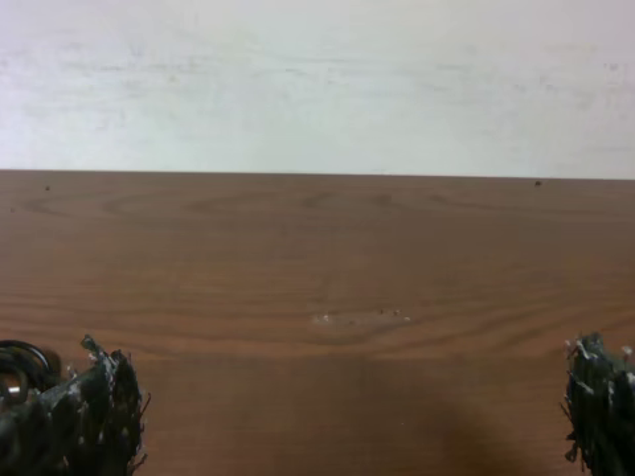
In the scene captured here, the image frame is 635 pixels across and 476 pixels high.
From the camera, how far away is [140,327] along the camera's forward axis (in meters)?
0.35

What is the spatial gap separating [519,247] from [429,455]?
0.28 m

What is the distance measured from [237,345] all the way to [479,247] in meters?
0.28

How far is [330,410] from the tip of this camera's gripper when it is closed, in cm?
20.6

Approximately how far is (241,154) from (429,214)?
0.887 feet

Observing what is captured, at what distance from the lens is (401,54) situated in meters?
0.53

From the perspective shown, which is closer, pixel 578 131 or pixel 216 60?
pixel 216 60

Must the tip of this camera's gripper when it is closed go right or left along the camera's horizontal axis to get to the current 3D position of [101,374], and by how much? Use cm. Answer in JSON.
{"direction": "left", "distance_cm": 4.9}

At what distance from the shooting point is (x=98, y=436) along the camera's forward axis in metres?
0.09

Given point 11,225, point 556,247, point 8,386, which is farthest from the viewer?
point 11,225

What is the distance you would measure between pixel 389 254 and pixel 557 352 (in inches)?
7.11

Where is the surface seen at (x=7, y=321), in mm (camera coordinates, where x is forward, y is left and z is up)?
(361, 250, -68)

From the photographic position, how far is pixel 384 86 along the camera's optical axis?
552 mm

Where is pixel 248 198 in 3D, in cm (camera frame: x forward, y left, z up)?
(55.1, 8.7, 4.9)

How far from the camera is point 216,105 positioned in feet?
1.86

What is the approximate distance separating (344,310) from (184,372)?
13.5cm

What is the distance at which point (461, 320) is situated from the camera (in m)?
0.36

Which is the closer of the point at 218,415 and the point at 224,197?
the point at 218,415

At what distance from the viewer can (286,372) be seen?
313 millimetres

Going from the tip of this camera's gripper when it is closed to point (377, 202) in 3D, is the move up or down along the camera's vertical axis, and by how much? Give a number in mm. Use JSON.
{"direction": "up", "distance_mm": 79}

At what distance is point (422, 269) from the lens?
421 mm

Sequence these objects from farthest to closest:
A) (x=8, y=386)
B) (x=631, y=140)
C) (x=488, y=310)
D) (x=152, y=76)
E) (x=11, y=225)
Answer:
(x=631, y=140) → (x=152, y=76) → (x=11, y=225) → (x=488, y=310) → (x=8, y=386)

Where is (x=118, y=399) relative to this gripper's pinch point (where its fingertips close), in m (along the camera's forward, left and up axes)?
(-0.004, 0.047, 0.001)

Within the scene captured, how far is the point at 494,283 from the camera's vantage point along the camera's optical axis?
0.40 metres

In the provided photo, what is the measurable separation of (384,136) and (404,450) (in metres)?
0.43

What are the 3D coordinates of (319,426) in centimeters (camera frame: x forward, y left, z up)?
(27.4, -0.2, -12.0)
